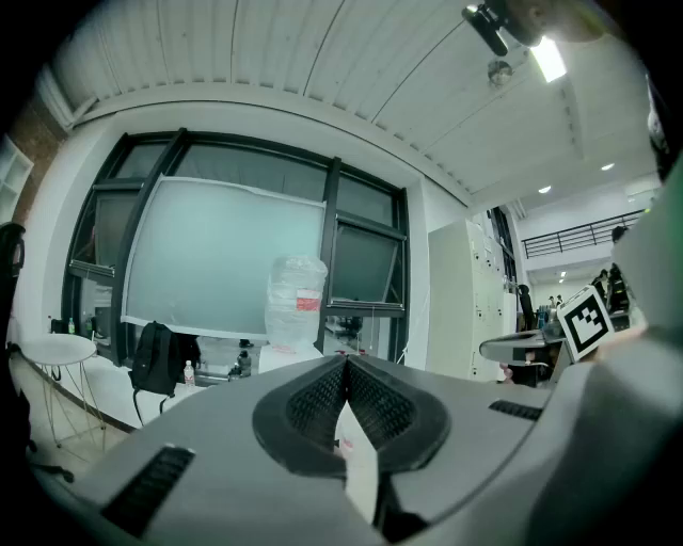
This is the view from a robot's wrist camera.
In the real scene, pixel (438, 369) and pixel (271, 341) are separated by 135 cm, point to point.
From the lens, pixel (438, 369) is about 116 cm away.
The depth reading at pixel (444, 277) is 128 cm.
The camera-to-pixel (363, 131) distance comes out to 129 cm.
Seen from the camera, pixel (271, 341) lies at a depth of 64 cm.
